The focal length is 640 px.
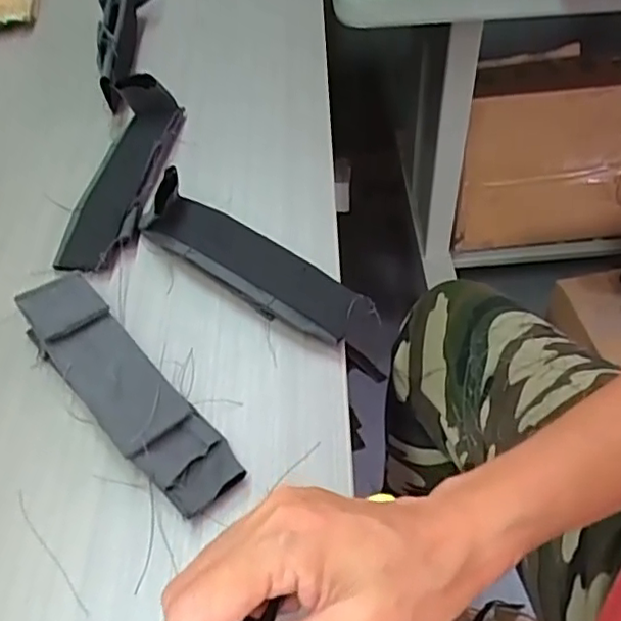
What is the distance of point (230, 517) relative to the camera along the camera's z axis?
0.350 metres

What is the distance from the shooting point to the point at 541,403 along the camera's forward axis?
19.56 inches

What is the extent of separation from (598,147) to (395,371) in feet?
2.410

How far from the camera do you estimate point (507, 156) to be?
1.115m

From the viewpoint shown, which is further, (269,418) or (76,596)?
(269,418)

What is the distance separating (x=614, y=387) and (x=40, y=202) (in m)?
0.444

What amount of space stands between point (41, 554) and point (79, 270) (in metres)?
0.199

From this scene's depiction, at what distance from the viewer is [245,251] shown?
1.474 ft

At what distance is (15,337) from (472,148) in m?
0.862

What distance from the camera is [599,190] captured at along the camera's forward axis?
1182mm

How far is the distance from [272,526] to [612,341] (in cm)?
99.9

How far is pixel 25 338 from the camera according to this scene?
432 millimetres

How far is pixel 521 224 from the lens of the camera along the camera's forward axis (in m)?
1.225

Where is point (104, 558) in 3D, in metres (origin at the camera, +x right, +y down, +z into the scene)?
(-0.109, 0.131, 0.339)

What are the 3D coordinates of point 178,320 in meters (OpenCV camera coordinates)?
(-0.090, 0.007, 0.435)

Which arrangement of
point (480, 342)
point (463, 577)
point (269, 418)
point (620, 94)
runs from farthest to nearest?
point (620, 94), point (480, 342), point (269, 418), point (463, 577)

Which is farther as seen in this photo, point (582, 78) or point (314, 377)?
point (582, 78)

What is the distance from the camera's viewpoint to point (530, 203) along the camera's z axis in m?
1.193

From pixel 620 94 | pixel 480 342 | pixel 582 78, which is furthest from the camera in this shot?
pixel 582 78

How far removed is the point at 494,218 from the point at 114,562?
1036 mm

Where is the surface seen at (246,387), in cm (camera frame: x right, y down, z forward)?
(-4.0, 4.8, 39.9)

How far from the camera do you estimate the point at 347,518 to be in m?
0.231
